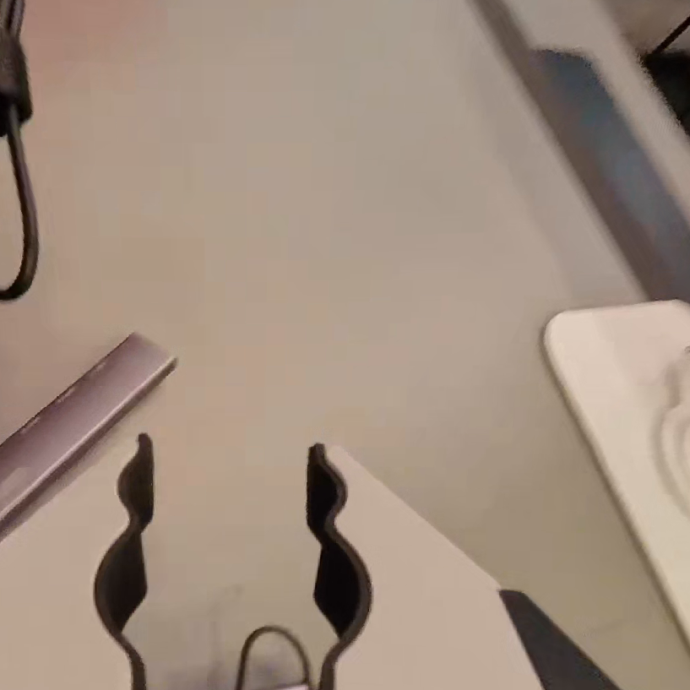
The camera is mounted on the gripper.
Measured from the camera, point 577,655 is 82 mm away.
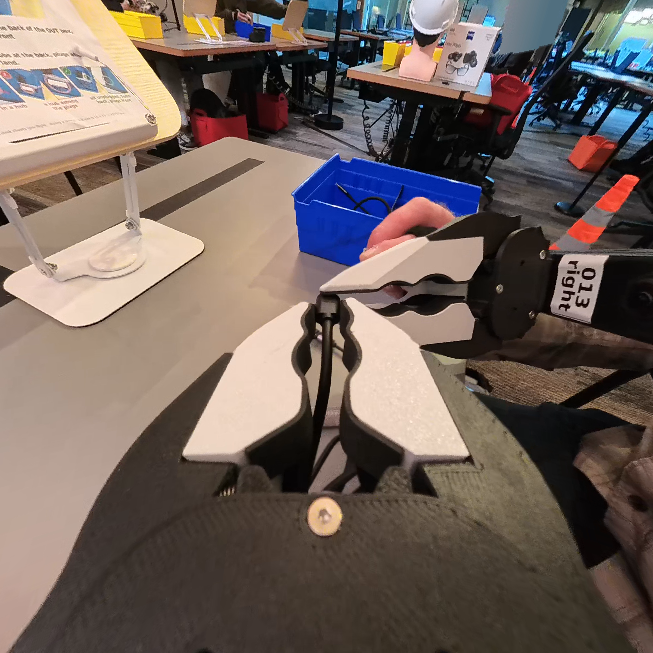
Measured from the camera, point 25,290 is 364 mm away.
